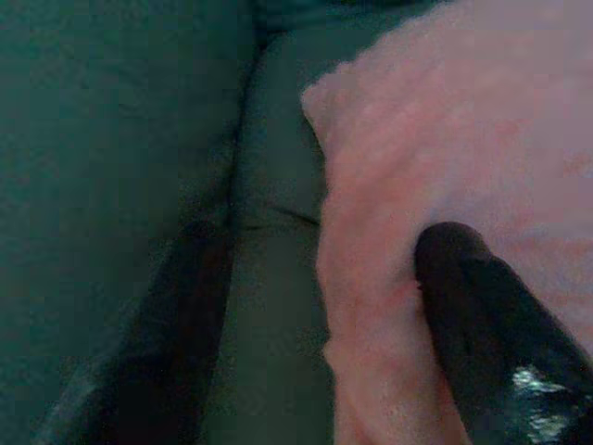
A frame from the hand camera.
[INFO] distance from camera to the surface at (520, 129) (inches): 4.4
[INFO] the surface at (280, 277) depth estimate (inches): 7.8
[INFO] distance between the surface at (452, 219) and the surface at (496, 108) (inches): 1.8
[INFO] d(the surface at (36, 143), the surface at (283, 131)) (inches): 5.9
